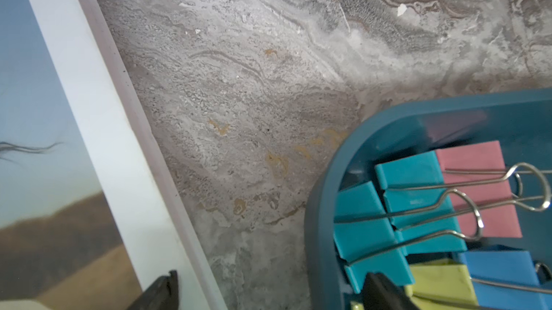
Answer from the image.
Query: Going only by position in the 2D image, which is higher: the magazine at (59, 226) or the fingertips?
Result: the magazine at (59, 226)
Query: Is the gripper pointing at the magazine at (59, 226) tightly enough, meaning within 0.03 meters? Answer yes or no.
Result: no
